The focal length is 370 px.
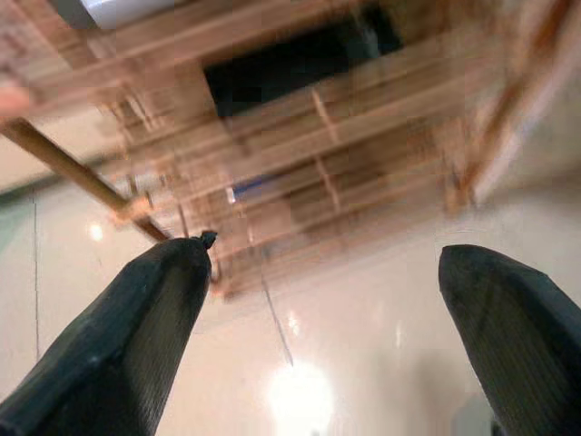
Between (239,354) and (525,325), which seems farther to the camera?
(239,354)

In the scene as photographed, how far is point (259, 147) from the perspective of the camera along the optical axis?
46.6 centimetres

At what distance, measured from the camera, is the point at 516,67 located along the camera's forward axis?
1.527ft

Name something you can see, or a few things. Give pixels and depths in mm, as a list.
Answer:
- rack [300,154]: 462 mm

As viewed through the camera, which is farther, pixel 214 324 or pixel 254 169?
pixel 214 324

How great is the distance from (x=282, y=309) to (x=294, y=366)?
12.3 cm

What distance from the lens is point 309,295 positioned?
2.724 feet

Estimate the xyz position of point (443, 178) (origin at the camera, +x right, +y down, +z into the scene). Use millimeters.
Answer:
(362, -92, 879)

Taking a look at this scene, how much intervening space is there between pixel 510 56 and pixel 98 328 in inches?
21.34

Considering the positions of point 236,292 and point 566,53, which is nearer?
point 566,53

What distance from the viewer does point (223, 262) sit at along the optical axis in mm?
856

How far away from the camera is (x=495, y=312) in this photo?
77mm

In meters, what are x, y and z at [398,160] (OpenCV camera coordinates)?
(0.241, -0.129, 0.836)

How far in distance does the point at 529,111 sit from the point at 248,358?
687 millimetres

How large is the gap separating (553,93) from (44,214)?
1.19 metres

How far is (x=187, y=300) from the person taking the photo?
86 mm

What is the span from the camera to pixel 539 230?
32.83 inches

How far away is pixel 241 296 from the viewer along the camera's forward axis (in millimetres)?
852
